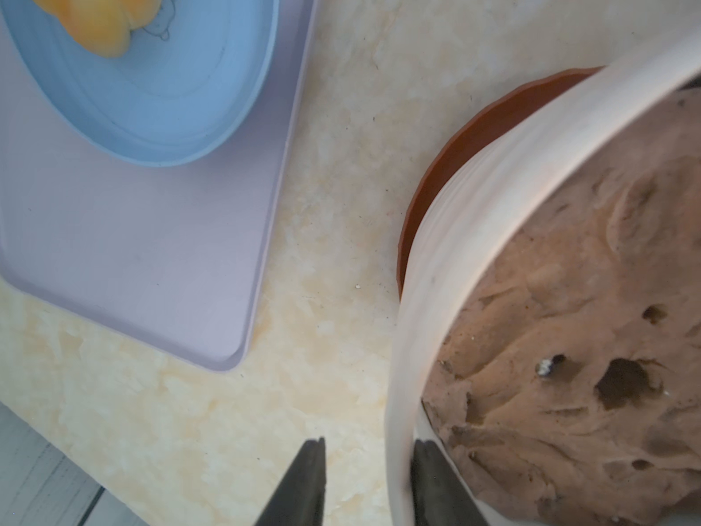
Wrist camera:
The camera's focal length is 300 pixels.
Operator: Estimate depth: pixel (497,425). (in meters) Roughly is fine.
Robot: Depth: 0.12 meters.
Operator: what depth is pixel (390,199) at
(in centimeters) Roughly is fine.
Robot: Depth: 22 centimeters.
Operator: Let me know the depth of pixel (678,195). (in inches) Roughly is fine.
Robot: The depth is 3 inches.
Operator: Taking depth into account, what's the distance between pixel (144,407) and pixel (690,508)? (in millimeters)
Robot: I'd say 414 millimeters.
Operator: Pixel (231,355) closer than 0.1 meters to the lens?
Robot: nope
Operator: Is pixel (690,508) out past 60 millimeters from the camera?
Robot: yep
